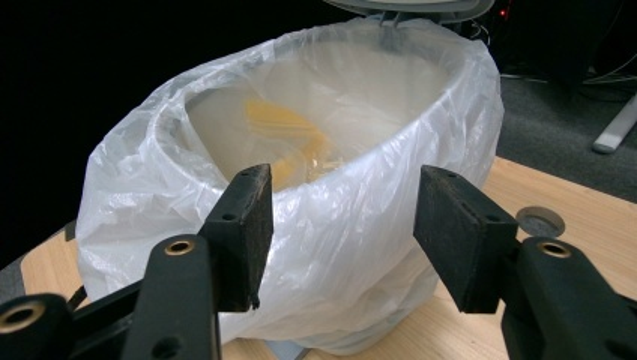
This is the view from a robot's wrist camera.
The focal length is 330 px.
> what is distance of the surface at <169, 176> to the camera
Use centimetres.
18 centimetres.
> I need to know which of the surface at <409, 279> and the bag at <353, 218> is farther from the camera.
The surface at <409, 279>.
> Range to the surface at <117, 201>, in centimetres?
16 centimetres.
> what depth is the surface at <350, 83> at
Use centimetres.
32 centimetres.
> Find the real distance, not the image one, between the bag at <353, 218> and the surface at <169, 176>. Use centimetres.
11 centimetres.
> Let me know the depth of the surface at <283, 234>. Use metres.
0.13 metres.
